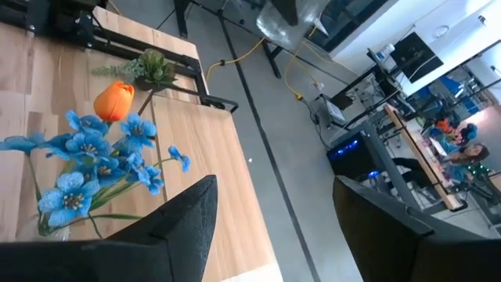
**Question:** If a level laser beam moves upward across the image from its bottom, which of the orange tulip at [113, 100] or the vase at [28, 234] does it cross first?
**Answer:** the vase

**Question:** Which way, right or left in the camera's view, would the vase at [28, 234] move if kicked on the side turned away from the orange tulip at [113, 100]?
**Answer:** right

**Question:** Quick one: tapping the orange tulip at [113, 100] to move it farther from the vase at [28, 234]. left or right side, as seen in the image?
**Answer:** left

